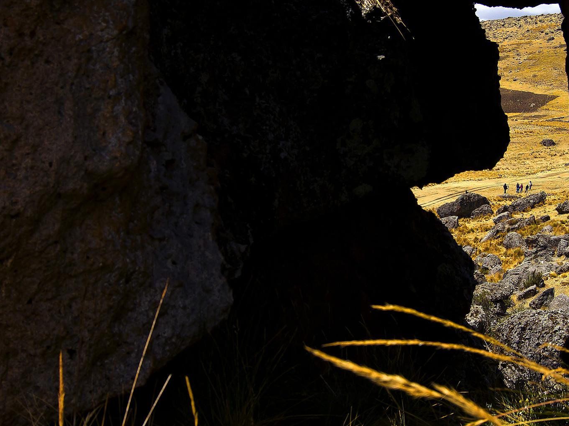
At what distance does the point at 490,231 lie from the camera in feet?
54.2

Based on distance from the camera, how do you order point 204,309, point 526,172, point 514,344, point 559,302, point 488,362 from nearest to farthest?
1. point 204,309
2. point 488,362
3. point 514,344
4. point 559,302
5. point 526,172

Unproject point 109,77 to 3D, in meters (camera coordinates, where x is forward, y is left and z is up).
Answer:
(2.32, 0.60, 0.47)

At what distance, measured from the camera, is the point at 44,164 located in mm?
2205

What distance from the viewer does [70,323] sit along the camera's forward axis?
91.7 inches

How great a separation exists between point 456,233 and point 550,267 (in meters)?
6.11

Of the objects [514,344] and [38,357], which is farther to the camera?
[514,344]

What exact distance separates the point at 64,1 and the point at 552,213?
54.5 feet

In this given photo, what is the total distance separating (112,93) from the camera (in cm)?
232

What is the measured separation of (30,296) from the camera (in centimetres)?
226

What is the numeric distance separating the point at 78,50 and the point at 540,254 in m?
11.9

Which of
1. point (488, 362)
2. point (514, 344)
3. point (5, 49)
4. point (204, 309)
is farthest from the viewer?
point (514, 344)

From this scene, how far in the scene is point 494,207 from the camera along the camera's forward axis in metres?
20.2

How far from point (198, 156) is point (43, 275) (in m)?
0.82

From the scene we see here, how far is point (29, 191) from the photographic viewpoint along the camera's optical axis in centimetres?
218

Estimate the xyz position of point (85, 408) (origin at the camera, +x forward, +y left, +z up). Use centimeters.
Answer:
(238, 68, -67)

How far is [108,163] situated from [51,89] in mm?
302

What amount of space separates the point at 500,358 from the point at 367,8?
9.82ft

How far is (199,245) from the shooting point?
105 inches

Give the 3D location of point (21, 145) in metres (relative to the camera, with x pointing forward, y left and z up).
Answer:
(2.19, 0.84, 0.22)

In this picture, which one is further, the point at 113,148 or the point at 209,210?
the point at 209,210

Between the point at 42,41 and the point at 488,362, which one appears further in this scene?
the point at 488,362

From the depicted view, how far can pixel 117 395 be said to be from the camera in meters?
2.43
